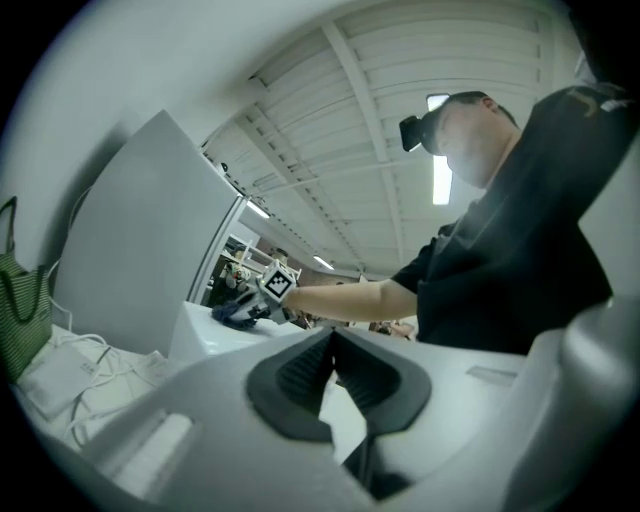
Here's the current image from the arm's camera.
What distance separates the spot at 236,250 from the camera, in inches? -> 119.1 in
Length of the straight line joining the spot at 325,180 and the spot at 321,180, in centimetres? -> 6.6 cm
